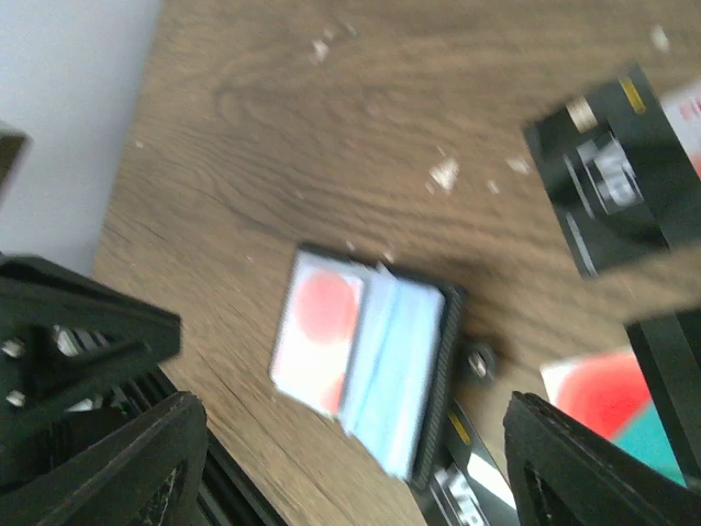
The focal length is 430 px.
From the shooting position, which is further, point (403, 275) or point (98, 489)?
point (403, 275)

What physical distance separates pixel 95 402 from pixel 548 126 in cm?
51.9

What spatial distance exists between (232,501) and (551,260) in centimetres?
30.3

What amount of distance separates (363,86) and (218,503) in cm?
34.6

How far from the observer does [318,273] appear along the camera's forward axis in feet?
0.93

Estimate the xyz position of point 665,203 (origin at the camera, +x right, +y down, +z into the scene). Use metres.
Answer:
(0.130, -0.025, 0.176)

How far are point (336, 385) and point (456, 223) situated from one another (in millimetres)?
122

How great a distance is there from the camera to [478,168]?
9.15 inches

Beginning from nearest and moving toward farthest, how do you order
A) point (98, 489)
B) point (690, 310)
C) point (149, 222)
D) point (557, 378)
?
point (98, 489), point (690, 310), point (557, 378), point (149, 222)

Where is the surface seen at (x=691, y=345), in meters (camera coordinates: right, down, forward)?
(0.132, 0.032, 0.165)

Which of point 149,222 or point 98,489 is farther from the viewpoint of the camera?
point 149,222

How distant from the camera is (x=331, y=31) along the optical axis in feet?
1.07

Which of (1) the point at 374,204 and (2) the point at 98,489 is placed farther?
(1) the point at 374,204

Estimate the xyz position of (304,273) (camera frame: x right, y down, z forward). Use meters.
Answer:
(-0.031, 0.007, 0.293)

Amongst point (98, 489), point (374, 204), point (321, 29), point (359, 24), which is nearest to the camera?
point (98, 489)

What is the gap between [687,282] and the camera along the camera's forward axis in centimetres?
16.8

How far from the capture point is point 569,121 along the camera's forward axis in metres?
0.20

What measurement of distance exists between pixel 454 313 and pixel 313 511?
178mm

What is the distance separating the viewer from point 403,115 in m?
0.27

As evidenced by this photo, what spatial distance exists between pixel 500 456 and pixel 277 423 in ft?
0.55

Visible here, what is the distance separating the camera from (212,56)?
17.42 inches

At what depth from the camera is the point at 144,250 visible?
0.49m

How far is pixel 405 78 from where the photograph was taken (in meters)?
0.27
